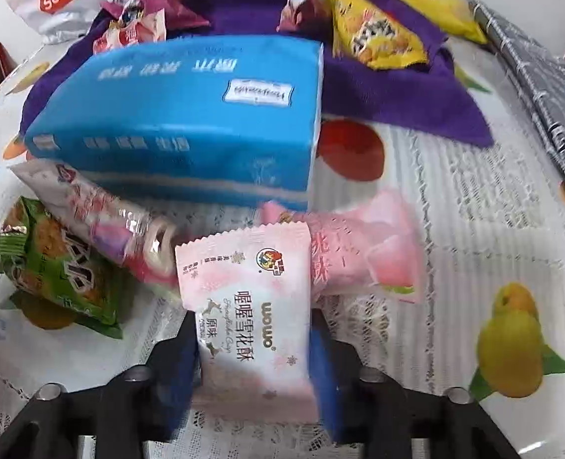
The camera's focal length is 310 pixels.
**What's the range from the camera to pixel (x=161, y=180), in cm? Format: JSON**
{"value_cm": 14.0}

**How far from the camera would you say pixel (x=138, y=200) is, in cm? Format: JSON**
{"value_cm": 15.9}

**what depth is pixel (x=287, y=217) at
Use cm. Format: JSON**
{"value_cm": 13.8}

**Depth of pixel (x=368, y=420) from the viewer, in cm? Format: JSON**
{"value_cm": 6.3}

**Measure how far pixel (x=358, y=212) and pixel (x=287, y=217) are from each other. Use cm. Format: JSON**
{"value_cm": 3.2}

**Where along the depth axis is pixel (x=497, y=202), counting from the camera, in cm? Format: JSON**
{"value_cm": 16.1}

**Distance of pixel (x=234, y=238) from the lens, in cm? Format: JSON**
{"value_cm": 11.3}

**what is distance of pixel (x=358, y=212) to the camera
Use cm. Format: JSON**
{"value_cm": 13.5}

